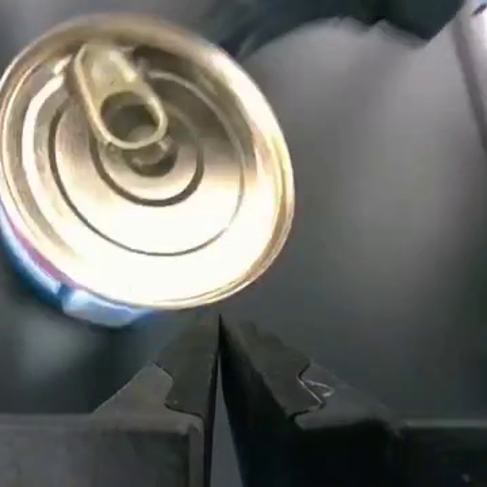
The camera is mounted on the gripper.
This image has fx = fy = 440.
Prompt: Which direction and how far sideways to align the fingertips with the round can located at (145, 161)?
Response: Left by 19 mm

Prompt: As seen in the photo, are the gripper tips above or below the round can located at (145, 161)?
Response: Below

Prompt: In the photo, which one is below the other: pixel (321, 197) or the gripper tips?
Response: The gripper tips

